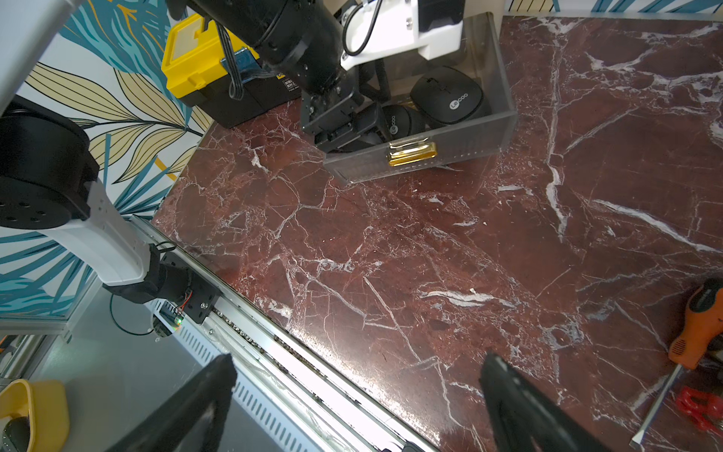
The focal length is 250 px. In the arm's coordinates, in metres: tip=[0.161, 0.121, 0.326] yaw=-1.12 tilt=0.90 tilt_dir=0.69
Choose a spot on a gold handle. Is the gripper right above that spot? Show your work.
Gold handle: pixel (411, 153)
Going straight down, the gripper lands at: (418, 345)
Gap right in the image ≈ 0.022 m, ignoring height (the point only appears left of the landing spot because of the viewpoint)
Gap up in the image ≈ 0.172 m
Image right, in the arm's axes = (cos(yaw), sin(yaw)) = (cos(-1.12), sin(-1.12)) = (0.436, -0.900)
Image up, in the arm's axes = (-sin(yaw), cos(yaw)) = (0.900, 0.436)
Move = gap right · image right + gap up · image up = 0.022 · (0.436, -0.900) + 0.172 · (0.900, 0.436) = (0.164, 0.055) m
Target = tip + move = (0.161, 0.121) + (0.164, 0.055) = (0.325, 0.176) m
Length of the move = √(0.164² + 0.055²) = 0.173 m
Lined up (within 0.02 m)? 0.173 ≥ 0.02, so no
